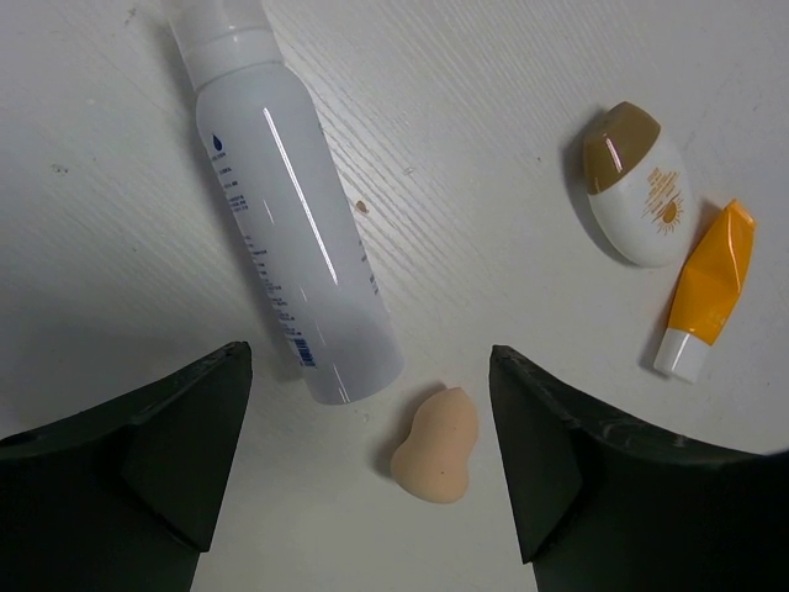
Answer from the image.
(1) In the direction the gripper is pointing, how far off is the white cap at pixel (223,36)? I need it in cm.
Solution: 9.0
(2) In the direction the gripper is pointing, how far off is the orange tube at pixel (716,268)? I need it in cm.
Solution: 12.5
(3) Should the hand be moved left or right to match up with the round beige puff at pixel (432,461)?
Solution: right
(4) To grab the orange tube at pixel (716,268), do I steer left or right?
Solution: right
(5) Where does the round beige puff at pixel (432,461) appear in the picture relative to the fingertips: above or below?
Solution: below
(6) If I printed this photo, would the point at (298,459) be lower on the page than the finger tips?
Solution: yes
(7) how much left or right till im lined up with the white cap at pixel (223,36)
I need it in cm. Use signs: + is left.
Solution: 5.0
